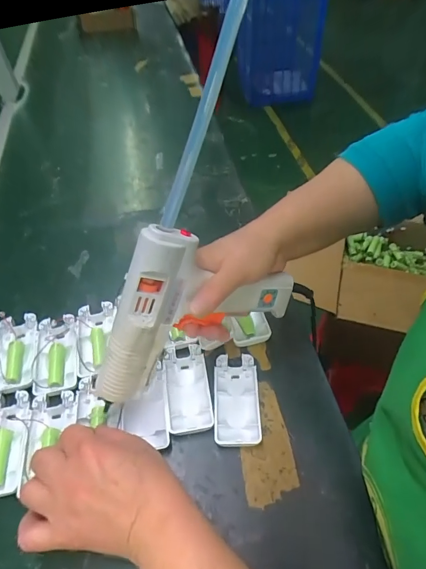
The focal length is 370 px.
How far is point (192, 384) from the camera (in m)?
0.391
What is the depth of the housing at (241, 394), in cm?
39.2
